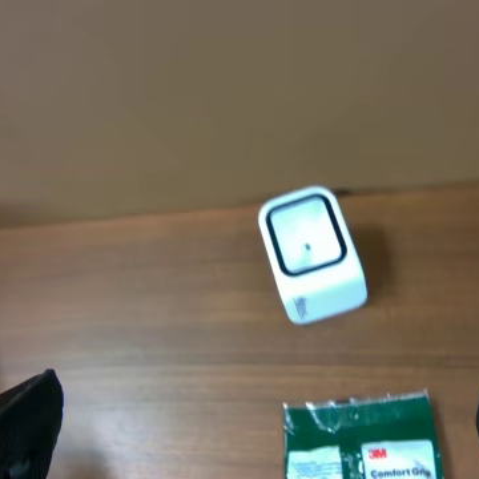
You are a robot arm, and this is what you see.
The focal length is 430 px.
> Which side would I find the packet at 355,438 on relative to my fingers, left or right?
right
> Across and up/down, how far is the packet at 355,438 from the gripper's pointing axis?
right by 76 millimetres, down by 254 millimetres
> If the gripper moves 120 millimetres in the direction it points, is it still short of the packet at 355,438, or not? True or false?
true
